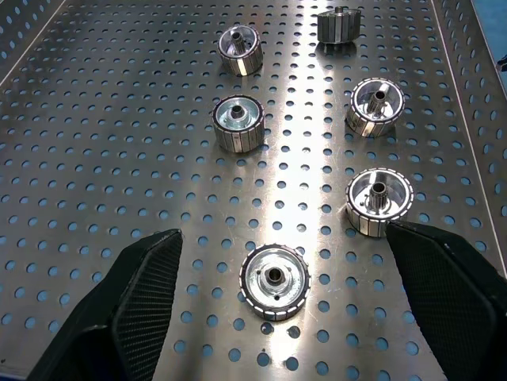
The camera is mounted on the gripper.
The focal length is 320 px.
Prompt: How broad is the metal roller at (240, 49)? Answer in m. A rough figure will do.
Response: 0.03 m

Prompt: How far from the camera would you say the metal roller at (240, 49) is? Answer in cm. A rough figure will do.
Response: 26 cm

